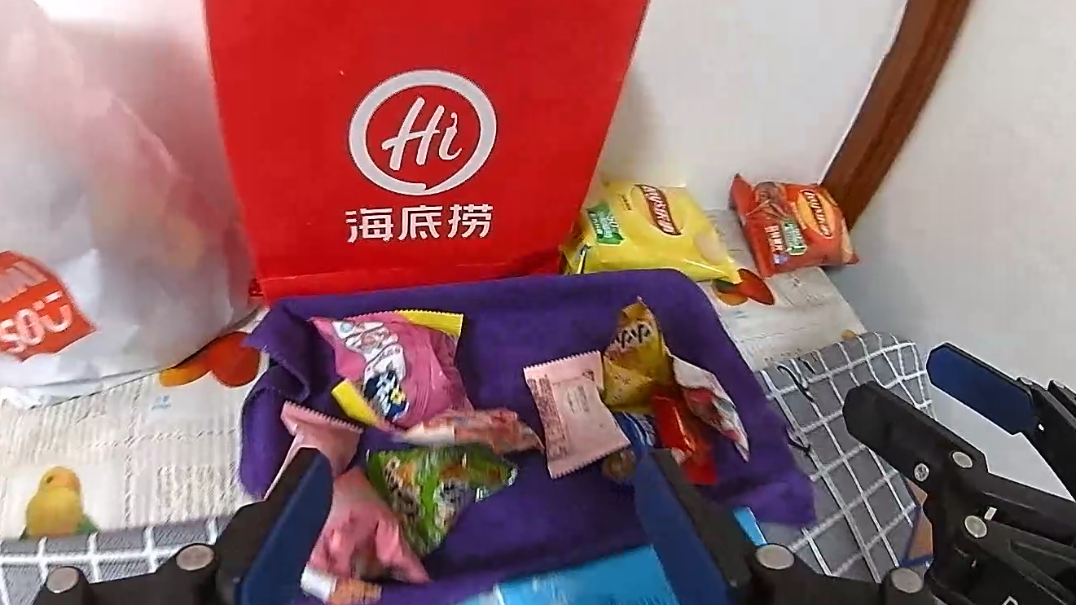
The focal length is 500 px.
In terms of the image's left and right, which way does the pink packet located at (388, 363) go to reach the purple cloth located at (559, 322)?
a) left b) right
b
With the yellow packet located at (636, 359) as the goal, is the required motion of the red paper bag located at (420, 119) to the left or to the right in the image?
a) left b) right
b
i want the yellow packet located at (636, 359) where the pale pink sachet located at (571, 412) is. how far left/right, up/down and forward/back in camera terms?
a) 0.05 metres to the right; 0.03 metres up; 0.02 metres back b) 0.05 metres to the left; 0.03 metres up; 0.02 metres back c) 0.05 metres to the right; 0.03 metres down; 0.02 metres back d) 0.05 metres to the left; 0.03 metres down; 0.02 metres back
d
With respect to the picture, does the red paper bag located at (420, 119) head down or up to reach the pink packet located at (388, 363)?
a) down b) up
a
